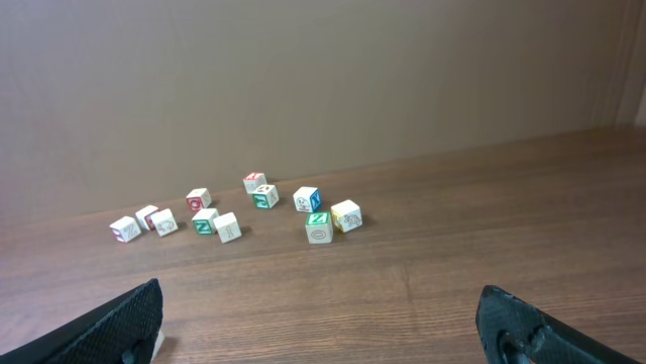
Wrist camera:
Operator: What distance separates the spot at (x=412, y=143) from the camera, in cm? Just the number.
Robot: 61.8
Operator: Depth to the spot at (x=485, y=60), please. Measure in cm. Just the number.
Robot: 55.2
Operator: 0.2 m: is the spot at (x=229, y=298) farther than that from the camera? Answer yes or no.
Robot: yes
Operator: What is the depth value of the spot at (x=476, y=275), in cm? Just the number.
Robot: 34.0
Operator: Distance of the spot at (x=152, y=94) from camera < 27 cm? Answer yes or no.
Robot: no
